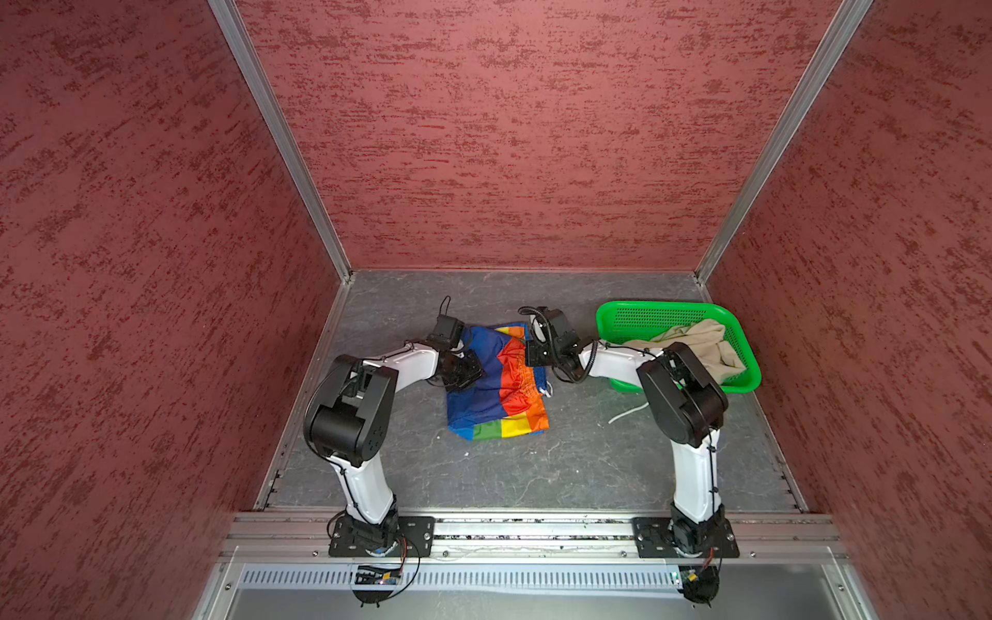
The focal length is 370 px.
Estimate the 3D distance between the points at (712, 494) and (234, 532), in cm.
92.5
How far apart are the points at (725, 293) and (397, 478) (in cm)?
107.5
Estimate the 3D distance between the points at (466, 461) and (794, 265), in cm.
89.7
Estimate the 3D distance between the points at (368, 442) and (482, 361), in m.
0.505
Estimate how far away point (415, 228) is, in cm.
113.8
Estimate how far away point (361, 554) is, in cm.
72.8
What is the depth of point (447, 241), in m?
1.178
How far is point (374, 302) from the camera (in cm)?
115.6
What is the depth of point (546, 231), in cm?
114.2
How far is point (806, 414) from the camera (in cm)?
84.7
